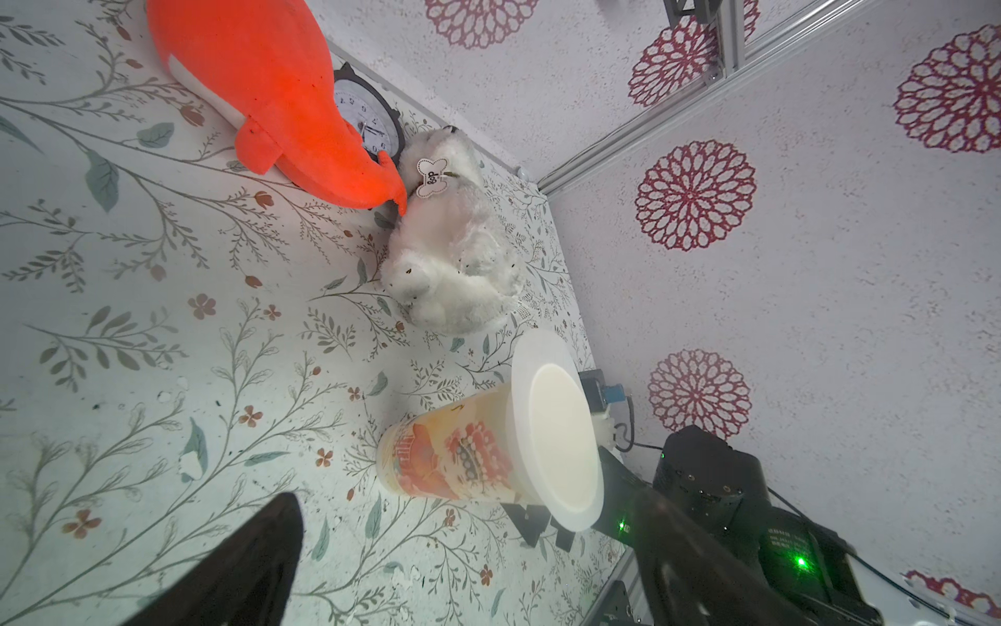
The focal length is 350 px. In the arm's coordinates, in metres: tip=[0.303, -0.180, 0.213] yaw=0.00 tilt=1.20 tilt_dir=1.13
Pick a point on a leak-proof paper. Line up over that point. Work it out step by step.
Leak-proof paper: pixel (564, 429)
Spot straight below the gripper: (227, 520)
Offset right in the image ≈ 0.138 m
Offset up in the image ≈ 0.049 m
Image right, in the arm's axes = (cos(yaw), sin(yaw)) = (cos(0.00), sin(0.00)) = (1.000, 0.000)
Image up, in the arm's axes = (-sin(yaw), cos(yaw)) = (0.000, 1.000)
Move = offset right × image right + offset up × image up = 0.138 × (1.000, 0.000) + 0.049 × (0.000, 1.000) = (0.138, 0.049) m
Goal = tip + move = (0.303, -0.180) + (0.138, 0.049) = (0.441, -0.131) m
Length of the move = √(0.138² + 0.049²) = 0.146 m
Lined up to begin with (within 0.02 m)? 0.146 ≥ 0.02, so no
